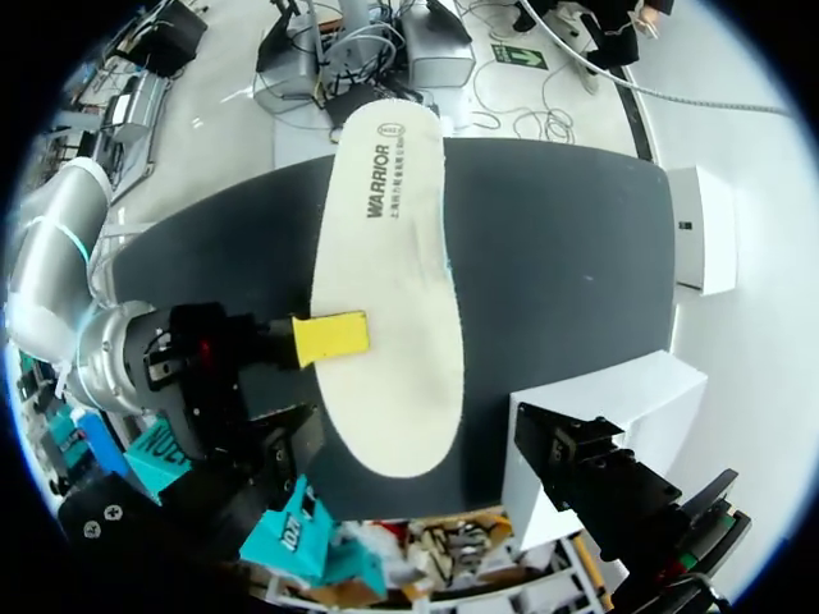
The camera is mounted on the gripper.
The real-world width of the insole is close to 3 in.
The insole is at a depth of 6 in.
